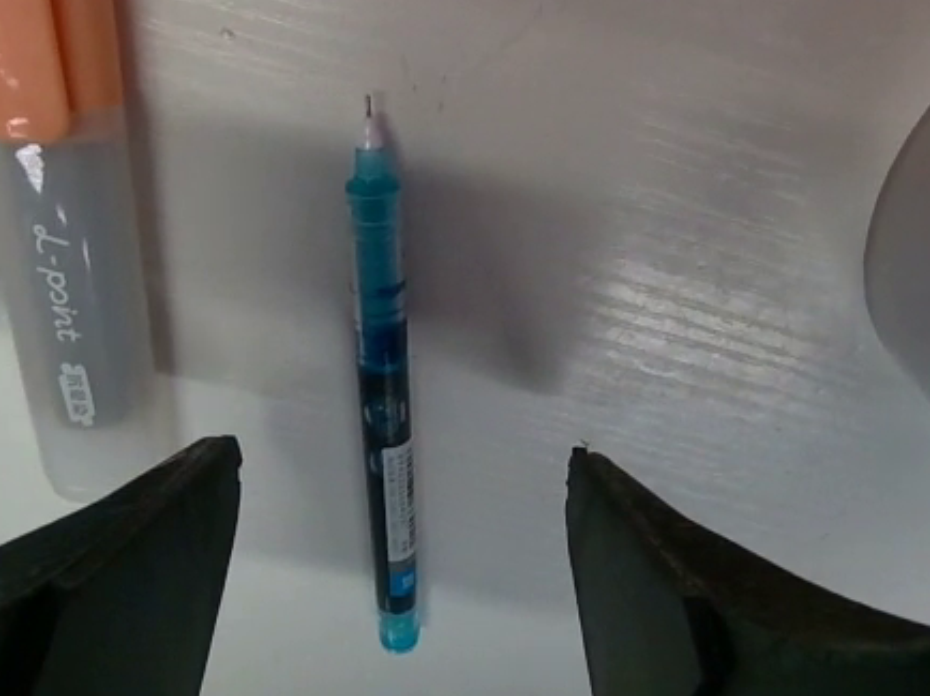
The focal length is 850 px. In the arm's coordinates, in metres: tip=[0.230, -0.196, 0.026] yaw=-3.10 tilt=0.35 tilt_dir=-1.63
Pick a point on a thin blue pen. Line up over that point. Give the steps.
Thin blue pen: pixel (371, 191)
Going straight down, the gripper lands at: (396, 427)
Offset right in the image: about -0.004 m
Offset up in the image: about 0.046 m
Image right, in the arm's axes = (cos(yaw), sin(yaw)) = (cos(-3.10), sin(-3.10)) = (-0.999, -0.042)
Image up, in the arm's axes = (-sin(yaw), cos(yaw)) = (0.042, -0.999)
Move = offset right * image right + offset up * image up = -0.004 * (-0.999, -0.042) + 0.046 * (0.042, -0.999) = (0.006, -0.046) m
Goal = tip + move = (0.230, -0.196) + (0.006, -0.046) = (0.236, -0.242) m
Distance to move = sqrt(0.006^2 + (-0.046)^2) = 0.046 m
Lined up already (within 0.02 m)? 0.046 >= 0.02, so no
